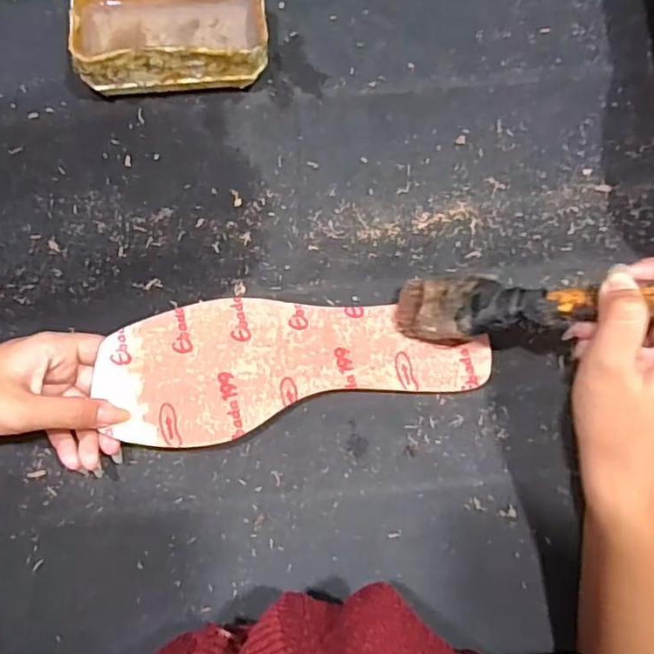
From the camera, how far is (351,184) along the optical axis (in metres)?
0.439

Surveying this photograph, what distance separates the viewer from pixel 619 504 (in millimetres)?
308

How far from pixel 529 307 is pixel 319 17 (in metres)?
0.260

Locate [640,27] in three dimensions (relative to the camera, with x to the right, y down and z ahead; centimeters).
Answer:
(22.2, -21.5, 46.3)

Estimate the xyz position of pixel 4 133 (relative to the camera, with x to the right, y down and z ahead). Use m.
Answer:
(-0.226, -0.136, 0.395)

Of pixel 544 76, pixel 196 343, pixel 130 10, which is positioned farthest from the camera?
pixel 544 76

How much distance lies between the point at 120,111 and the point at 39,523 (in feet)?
0.911

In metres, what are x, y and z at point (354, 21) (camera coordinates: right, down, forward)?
(0.018, -0.221, 0.438)

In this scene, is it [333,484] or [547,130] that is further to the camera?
[547,130]

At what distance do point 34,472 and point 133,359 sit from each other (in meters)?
0.095

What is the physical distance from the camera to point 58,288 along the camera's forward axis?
389mm

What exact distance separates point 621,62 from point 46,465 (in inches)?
18.99

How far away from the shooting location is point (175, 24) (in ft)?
1.344

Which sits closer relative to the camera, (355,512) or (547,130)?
(355,512)

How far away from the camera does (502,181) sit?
0.459 metres

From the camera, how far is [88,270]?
40.1cm

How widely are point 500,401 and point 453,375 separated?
0.036 metres

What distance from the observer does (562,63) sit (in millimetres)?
451

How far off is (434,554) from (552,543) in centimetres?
7.0

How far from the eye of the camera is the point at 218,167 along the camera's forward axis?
0.425 meters

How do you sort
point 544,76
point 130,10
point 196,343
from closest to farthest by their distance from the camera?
point 196,343 → point 130,10 → point 544,76

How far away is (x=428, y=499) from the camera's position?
0.372 meters

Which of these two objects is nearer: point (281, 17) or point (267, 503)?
point (267, 503)
